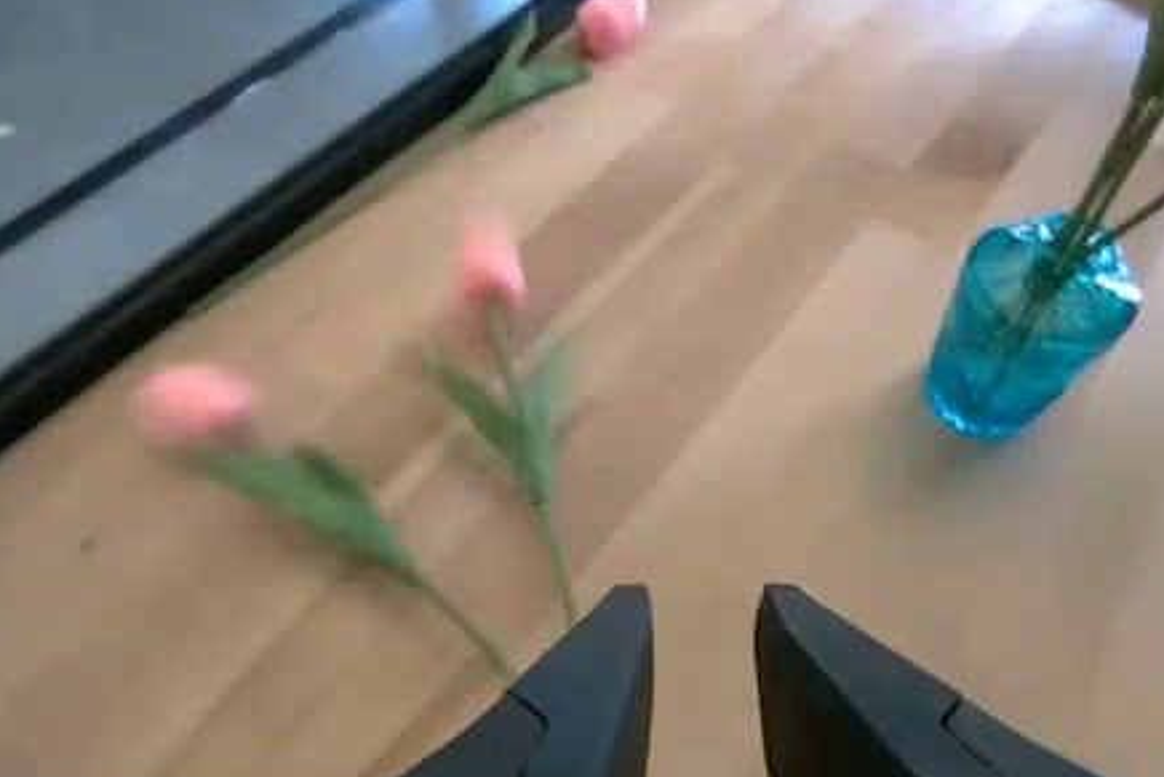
Prompt: I want to know how far the pink tulip at pixel (198,401) is from the camera.
(A) 10.3 cm
(B) 5.1 cm
(C) 20.7 cm
(D) 41.5 cm
Response: (D)

Prompt: Where along the depth axis is the teal vase, counting from the camera?
(A) 34.8 cm
(B) 67.3 cm
Response: (A)

Prompt: Determine whether the pink tulip at pixel (198,401) is narrower than 10 cm.
(A) Yes
(B) No
Response: (A)

